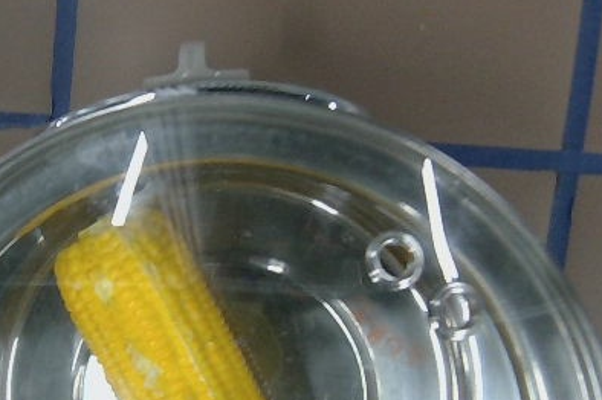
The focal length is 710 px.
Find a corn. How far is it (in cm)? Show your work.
Location: (147, 313)
Edges: (103, 370), (219, 311)
Apparent size = √((219 − 103)² + (370 − 311)²) = 130 px
Physical size ≈ 4.9 cm
Distance = focal length × physical size ÷ apparent size = 710 × 4.9 ÷ 130 = 26.8 cm
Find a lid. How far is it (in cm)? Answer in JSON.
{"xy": [394, 329], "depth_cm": 30.0}
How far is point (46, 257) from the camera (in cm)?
25.4
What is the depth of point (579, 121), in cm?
32.5
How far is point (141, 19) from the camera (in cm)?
33.4
